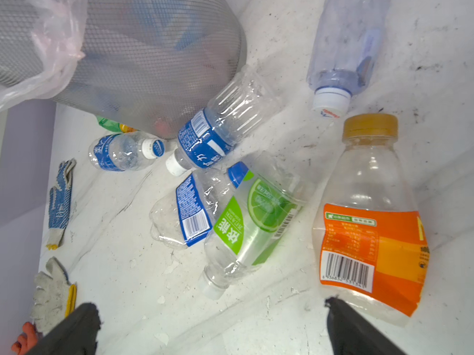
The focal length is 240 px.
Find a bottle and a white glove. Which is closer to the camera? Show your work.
Bottle: pixel (347, 41), depth ≈ 21.5 cm
White glove: pixel (54, 293), depth ≈ 54.6 cm
Comparison: 21.5 < 54.6
Closer to the camera: bottle
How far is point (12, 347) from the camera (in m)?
0.596
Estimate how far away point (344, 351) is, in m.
0.081
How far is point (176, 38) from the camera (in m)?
0.242
